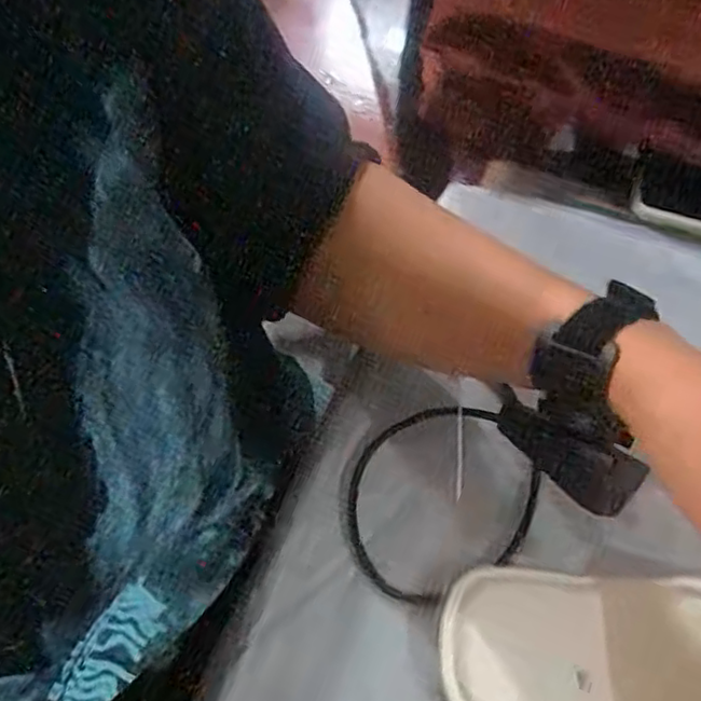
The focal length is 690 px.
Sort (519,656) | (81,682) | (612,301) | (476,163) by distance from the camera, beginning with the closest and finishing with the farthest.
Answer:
(81,682)
(612,301)
(519,656)
(476,163)

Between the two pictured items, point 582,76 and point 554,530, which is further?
point 582,76

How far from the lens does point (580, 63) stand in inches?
16.43

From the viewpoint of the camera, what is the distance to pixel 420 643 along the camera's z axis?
14.03 inches

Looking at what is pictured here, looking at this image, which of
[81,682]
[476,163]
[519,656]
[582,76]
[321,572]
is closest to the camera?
[81,682]

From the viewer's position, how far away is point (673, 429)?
279 mm

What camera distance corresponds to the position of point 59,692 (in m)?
0.270

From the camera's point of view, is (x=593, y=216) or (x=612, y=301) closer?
(x=612, y=301)

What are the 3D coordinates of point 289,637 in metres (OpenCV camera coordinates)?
(-0.032, 0.153, 0.369)

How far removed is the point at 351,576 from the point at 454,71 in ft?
1.088

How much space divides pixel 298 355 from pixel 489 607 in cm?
16.1

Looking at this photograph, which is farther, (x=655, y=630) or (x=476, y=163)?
(x=476, y=163)

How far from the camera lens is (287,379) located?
0.372m

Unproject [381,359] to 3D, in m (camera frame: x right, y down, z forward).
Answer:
(0.016, 0.005, 0.361)

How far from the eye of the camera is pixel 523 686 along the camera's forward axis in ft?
1.103

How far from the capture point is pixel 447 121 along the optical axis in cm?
51.6

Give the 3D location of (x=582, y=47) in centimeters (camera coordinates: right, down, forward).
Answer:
(13.8, -17.9, 41.1)

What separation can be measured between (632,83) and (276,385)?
0.273m

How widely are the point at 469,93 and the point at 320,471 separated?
280mm

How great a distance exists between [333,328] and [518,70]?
22.1 centimetres

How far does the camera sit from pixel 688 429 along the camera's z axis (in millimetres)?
274

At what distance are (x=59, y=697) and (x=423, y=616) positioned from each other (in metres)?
0.176

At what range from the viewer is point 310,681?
358 millimetres
